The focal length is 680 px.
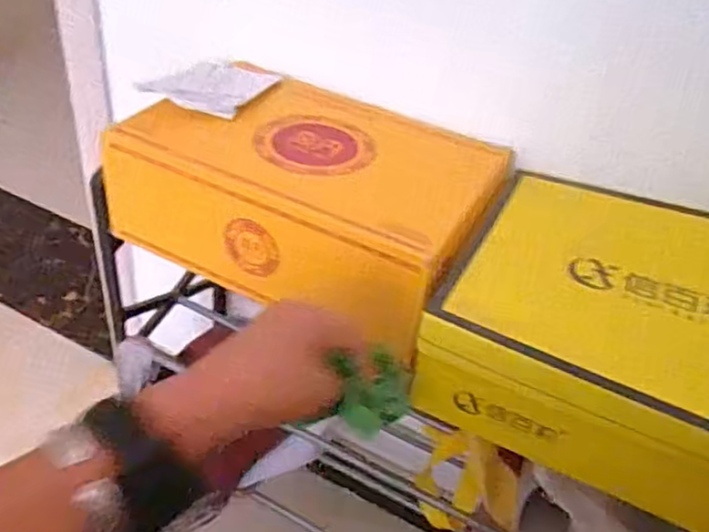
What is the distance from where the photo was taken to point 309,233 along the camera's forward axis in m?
0.538

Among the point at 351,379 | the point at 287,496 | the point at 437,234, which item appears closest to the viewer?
the point at 351,379

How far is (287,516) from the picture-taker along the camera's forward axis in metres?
0.898

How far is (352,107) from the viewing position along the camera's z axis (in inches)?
26.33

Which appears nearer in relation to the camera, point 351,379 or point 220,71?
point 351,379

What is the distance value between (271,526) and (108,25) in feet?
2.164

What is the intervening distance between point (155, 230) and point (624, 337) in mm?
399

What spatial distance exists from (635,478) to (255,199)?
1.140 ft

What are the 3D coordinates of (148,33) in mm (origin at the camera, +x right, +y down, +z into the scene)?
(-250, -282, 825)

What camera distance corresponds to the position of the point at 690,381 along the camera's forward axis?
0.460m

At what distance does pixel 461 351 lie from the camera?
493 mm

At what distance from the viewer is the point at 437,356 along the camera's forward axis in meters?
0.500

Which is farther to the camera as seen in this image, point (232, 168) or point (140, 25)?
point (140, 25)

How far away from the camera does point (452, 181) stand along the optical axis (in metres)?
0.569

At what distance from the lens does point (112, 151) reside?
0.586 meters

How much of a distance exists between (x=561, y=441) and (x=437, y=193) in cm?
21.4

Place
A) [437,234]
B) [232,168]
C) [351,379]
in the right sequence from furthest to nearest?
[232,168] > [437,234] > [351,379]

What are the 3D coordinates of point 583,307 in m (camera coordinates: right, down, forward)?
(0.170, 0.031, 0.506)

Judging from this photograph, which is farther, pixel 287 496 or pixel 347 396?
pixel 287 496

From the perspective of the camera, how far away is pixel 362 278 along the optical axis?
1.707 feet

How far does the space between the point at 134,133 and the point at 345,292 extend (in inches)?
9.01

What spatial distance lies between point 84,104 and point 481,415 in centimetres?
64.2

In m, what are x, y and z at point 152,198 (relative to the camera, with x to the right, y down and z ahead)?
(-0.175, -0.059, 0.589)
